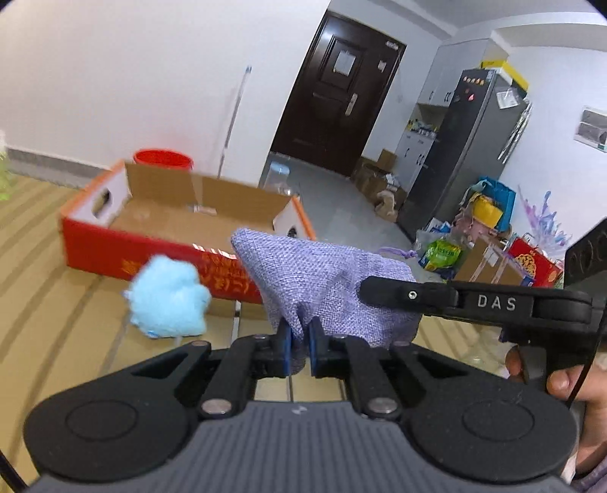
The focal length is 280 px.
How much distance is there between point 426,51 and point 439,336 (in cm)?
410.1

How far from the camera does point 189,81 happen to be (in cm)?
119.4

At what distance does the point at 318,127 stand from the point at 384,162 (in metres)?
1.02

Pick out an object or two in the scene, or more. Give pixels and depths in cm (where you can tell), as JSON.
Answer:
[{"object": "floor", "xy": [57, 303]}, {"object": "tall dark fridge", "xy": [463, 152], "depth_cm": 192.0}, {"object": "open red box", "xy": [152, 258], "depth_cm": 28.6}, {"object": "blue fluffy ball", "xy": [167, 300], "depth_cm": 25.3}, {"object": "thin white pole", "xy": [233, 118], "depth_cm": 132.0}, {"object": "red bucket", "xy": [163, 157], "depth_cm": 135.3}]

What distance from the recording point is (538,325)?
0.301ft

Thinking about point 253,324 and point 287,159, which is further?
point 287,159

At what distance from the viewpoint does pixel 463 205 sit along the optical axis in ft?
6.64

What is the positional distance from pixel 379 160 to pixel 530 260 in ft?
9.01

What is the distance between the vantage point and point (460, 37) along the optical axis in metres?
2.31

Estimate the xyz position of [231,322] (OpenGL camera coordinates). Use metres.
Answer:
(-0.079, -0.078, -0.311)

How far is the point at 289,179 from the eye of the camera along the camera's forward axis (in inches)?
112.87

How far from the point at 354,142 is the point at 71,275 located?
150.20 inches

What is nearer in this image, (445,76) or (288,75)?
(288,75)

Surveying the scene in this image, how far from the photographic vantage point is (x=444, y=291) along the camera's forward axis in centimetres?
12.9

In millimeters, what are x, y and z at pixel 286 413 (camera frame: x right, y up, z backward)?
(-3, -38, -61)

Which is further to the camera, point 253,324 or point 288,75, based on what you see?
point 288,75

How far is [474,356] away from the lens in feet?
1.19

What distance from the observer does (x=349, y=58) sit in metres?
2.98
